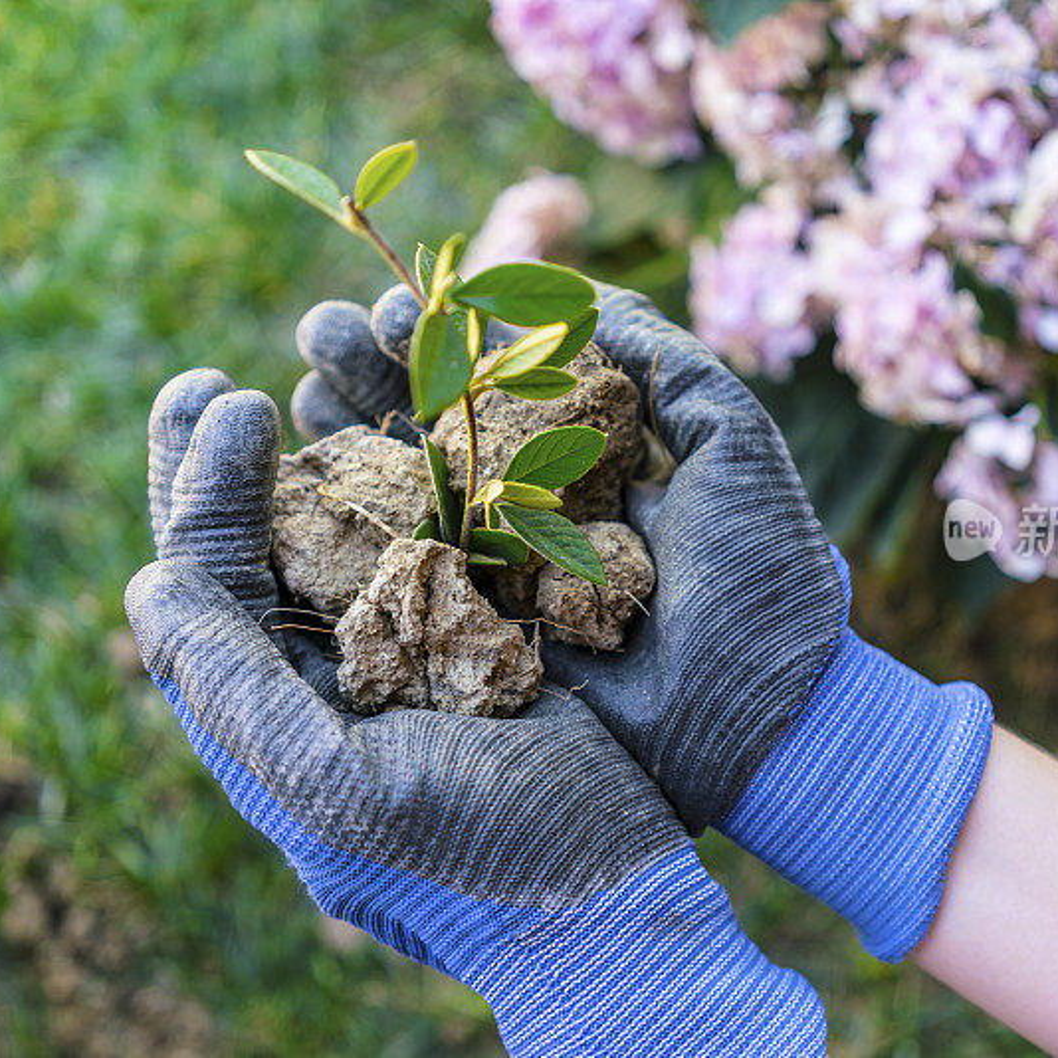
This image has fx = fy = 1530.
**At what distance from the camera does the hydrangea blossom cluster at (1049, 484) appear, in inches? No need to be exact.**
22 in

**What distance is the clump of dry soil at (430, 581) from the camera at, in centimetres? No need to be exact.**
40 cm

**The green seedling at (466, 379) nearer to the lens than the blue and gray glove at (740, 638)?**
yes

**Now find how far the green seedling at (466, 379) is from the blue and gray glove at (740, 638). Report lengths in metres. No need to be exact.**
0.13 m

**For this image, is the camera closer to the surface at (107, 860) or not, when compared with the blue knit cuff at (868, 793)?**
no

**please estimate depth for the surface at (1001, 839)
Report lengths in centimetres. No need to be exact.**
44 cm

